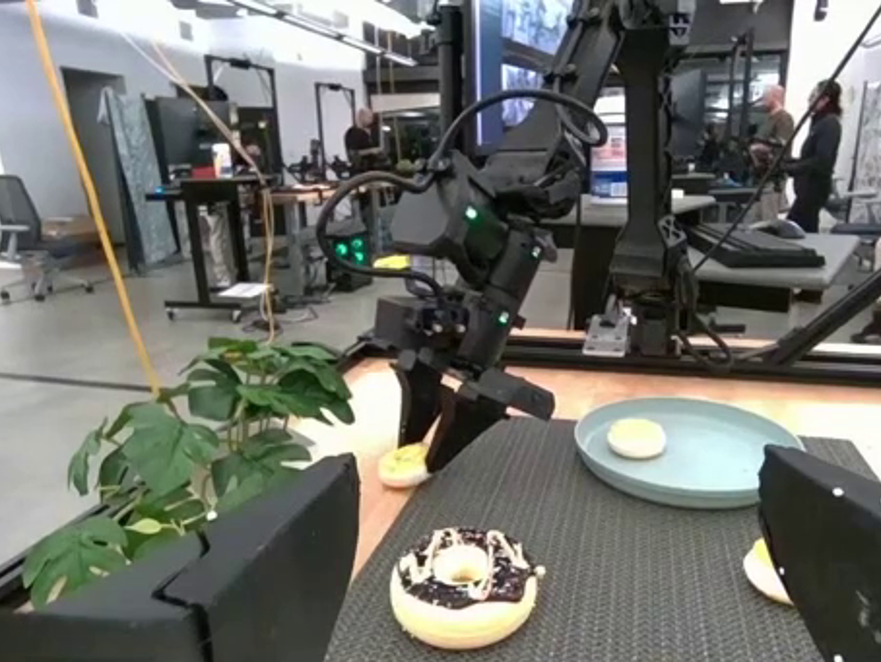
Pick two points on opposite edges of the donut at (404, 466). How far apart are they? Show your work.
Physical size ≈ 3.8 cm
Opposite edges: (378, 468), (425, 465)
Apparent size = √((425 - 378)² + (468 - 465)²) = 47 px
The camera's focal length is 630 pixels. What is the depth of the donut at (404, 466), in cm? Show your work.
Distance = focal length × physical size / apparent size = 630 × 3.8 / 47 = 50.9 cm
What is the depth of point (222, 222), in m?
4.12
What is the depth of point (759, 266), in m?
1.08
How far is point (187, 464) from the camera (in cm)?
35.0
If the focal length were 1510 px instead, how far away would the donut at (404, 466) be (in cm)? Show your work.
Distance = focal length × physical size / apparent size = 1510 × 3.8 / 47 = 122.1 cm
